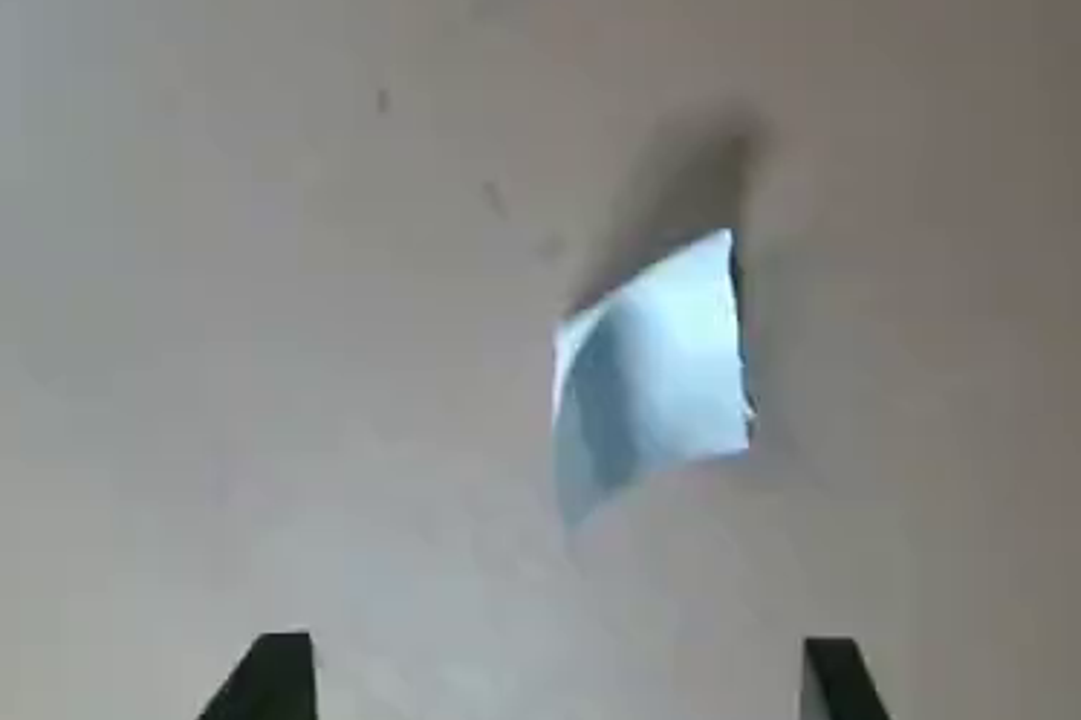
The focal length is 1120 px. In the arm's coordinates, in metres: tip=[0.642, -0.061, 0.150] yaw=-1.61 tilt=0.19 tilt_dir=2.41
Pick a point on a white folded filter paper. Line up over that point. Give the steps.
White folded filter paper: at (654, 371)
Where the gripper would land: (658, 352)
Gap right in the image ≈ -0.001 m
Gap up in the image ≈ -0.006 m
Image right, in the arm's axes = (cos(yaw), sin(yaw)) = (cos(-1.61), sin(-1.61)) = (-0.039, -0.999)
Image up, in the arm's axes = (-sin(yaw), cos(yaw)) = (0.999, -0.039)
Move = gap right × image right + gap up × image up = -0.001 × (-0.039, -0.999) + (-0.006) × (0.999, -0.039) = (-0.006, 0.001) m
New position = tip + move = (0.642, -0.061) + (-0.006, 0.001) = (0.636, -0.060) m
Length of the move = √((-0.006)² + 0.001²) = 0.006 m
Already lined up (within 0.02 m)? 0.006 < 0.02, so yes
